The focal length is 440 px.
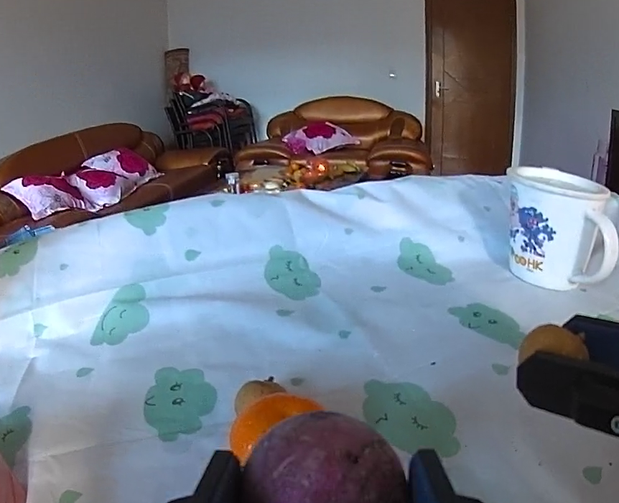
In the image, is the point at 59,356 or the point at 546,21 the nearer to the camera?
the point at 59,356

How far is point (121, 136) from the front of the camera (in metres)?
3.214

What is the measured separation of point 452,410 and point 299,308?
143 millimetres

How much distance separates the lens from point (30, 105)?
255.8cm

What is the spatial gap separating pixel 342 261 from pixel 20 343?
0.288 metres

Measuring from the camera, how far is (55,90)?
278.5 cm

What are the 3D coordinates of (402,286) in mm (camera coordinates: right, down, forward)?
(77, 28, 360)

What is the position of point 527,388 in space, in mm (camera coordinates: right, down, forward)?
(68, 40, 119)

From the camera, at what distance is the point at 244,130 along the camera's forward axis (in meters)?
4.122

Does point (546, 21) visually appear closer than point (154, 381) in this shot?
No

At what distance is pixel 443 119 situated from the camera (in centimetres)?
404.4

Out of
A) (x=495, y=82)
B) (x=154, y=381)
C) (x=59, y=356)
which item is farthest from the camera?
(x=495, y=82)

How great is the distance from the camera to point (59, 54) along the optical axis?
2.774m

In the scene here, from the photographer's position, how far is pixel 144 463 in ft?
0.613

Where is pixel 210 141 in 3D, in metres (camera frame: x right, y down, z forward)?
(-0.903, -1.033, 3.906)

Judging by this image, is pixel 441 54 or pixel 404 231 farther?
pixel 441 54

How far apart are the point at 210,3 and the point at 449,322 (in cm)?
470.3

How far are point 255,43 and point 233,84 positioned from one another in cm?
48.3

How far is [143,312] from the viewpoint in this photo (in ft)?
1.059

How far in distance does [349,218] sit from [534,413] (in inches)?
10.05

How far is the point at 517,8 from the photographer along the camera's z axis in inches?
137.84

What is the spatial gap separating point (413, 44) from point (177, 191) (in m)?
2.630

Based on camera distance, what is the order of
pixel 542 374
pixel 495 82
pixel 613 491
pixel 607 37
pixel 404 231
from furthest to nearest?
pixel 495 82, pixel 607 37, pixel 404 231, pixel 613 491, pixel 542 374
